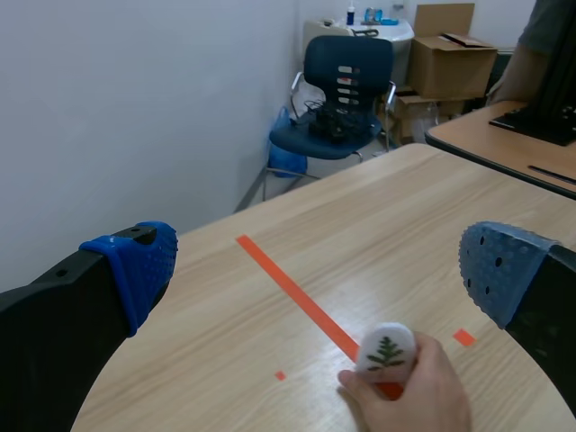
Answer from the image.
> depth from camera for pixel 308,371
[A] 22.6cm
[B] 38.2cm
B
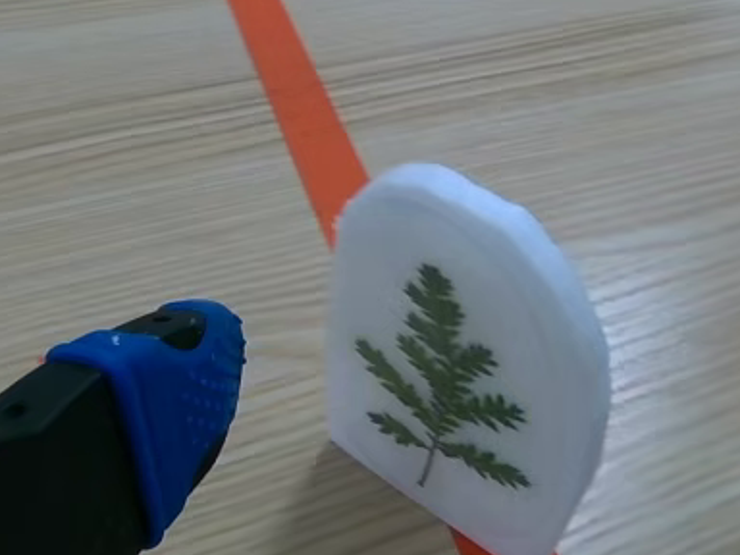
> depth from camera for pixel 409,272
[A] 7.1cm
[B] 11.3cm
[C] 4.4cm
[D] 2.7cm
B
